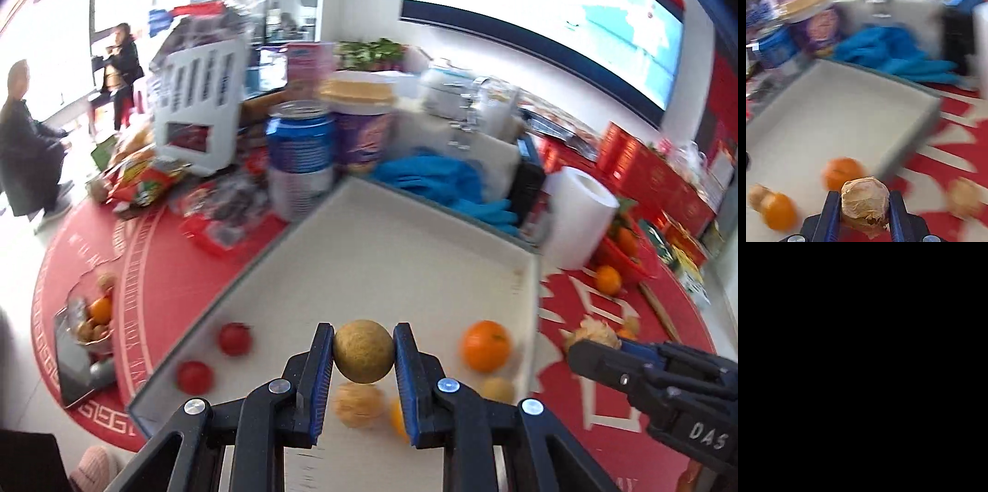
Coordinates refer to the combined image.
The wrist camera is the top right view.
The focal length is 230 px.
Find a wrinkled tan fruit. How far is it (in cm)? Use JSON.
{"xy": [864, 211], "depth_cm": 10.4}
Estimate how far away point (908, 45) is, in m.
0.266
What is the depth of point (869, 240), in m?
0.177
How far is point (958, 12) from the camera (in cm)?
20.2
